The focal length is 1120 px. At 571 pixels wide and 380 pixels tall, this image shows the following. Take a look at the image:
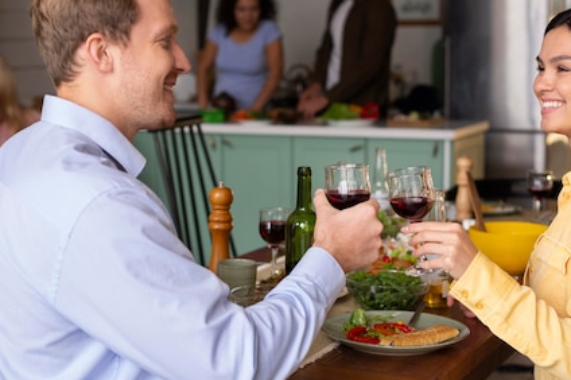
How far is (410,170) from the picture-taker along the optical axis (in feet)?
7.09

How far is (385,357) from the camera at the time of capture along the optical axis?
2.05 m

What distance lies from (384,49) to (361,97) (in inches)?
13.1

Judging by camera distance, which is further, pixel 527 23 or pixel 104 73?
pixel 527 23

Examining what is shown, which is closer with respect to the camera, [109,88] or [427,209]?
[109,88]

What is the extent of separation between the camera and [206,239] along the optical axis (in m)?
6.06

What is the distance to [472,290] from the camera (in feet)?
6.03

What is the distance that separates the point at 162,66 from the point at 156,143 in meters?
2.21

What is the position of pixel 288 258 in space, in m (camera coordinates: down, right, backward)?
(0.15, 0.01, -2.47)

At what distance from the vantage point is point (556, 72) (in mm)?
2015

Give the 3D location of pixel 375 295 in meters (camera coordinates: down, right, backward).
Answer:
(0.21, 0.18, -2.29)

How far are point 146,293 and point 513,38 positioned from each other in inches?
227

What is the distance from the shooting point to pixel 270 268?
2789mm

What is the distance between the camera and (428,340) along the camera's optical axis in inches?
80.8

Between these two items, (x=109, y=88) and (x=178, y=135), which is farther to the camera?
(x=178, y=135)

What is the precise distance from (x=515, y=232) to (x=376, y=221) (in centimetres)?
92

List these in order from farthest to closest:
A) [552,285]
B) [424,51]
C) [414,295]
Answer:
[424,51]
[414,295]
[552,285]

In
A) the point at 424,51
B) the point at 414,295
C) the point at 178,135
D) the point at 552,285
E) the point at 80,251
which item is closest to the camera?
the point at 80,251

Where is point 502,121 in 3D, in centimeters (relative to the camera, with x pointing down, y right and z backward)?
(-42, 135, -700)

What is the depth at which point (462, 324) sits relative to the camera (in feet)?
7.31

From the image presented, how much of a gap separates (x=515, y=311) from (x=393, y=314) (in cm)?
49

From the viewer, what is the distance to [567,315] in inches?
72.7

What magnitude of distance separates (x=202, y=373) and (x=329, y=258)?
334 mm
